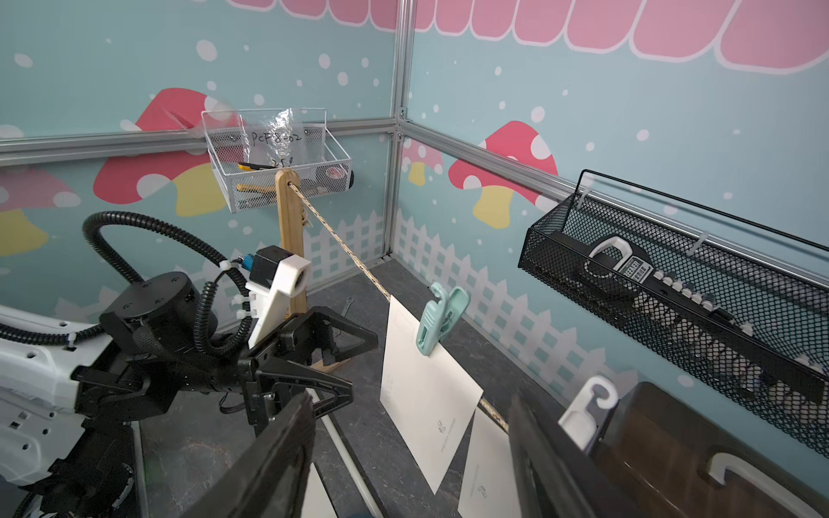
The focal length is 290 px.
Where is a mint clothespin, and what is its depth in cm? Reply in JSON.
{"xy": [444, 311], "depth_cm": 18.6}
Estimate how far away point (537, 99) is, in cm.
57.4
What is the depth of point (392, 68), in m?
0.780
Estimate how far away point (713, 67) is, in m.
0.397
